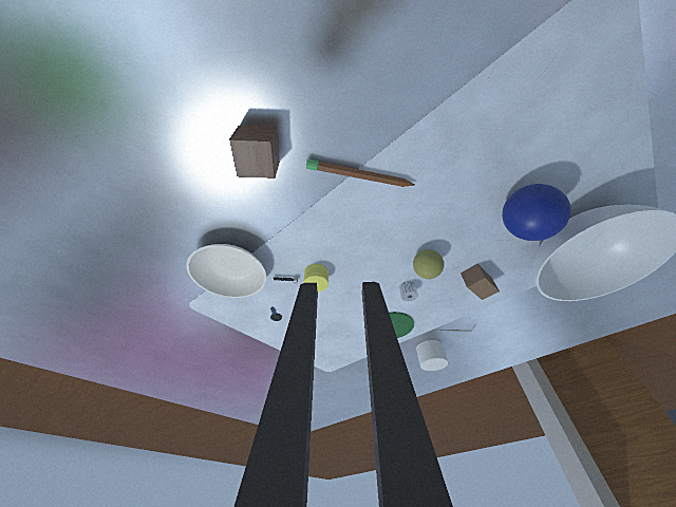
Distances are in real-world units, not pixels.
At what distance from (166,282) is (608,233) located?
0.663 m

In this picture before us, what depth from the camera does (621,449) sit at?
1.580m

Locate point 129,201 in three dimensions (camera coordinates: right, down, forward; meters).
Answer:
(-0.258, -0.065, 0.350)

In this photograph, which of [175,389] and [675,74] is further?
[175,389]

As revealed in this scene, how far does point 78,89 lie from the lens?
266 mm

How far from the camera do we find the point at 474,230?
0.394m

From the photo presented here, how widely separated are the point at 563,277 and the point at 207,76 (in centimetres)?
53.2

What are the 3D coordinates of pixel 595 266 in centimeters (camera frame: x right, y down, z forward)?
(38.2, 2.0, 41.9)

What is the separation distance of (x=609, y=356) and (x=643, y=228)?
6.877 ft

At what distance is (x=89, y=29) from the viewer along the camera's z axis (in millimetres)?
236

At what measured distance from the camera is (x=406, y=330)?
21.95 inches

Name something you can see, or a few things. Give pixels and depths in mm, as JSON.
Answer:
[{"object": "bolt", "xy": [286, 279], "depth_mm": 442}, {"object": "cube", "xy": [255, 151], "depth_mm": 271}, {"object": "bowl", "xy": [226, 270], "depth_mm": 430}, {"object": "gear", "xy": [408, 290], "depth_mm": 449}, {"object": "cylinder", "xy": [317, 275], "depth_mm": 412}, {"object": "pencil", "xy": [357, 173], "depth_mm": 319}]

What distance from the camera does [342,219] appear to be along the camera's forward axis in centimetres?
37.4

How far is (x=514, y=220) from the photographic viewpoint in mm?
324

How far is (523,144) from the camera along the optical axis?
311 millimetres

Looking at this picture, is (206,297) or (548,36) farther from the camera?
(206,297)

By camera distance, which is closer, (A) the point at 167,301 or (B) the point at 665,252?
(B) the point at 665,252

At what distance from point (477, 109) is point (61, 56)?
0.387 m
